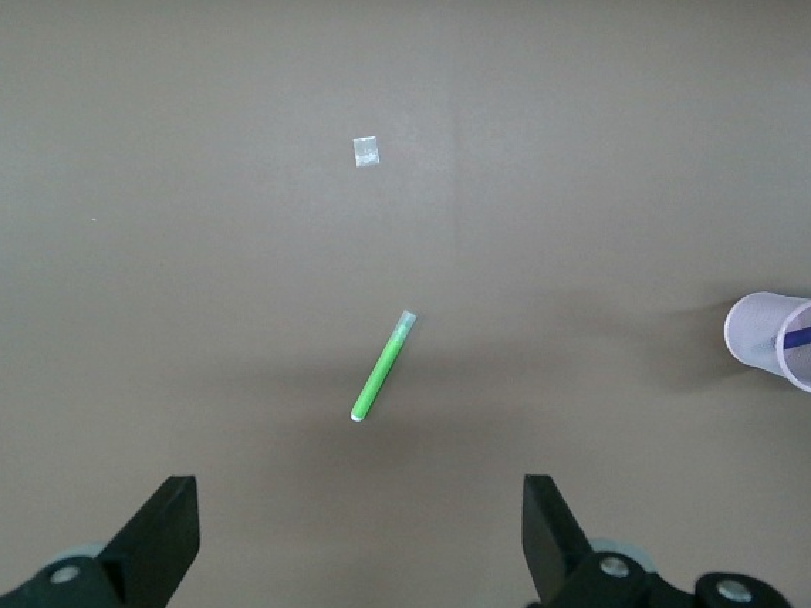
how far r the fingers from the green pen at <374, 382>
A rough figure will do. about 17 in
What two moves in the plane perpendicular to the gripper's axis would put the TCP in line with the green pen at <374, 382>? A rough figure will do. left 1 in, down 3 in
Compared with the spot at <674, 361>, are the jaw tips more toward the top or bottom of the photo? bottom
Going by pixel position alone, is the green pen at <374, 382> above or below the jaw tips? above
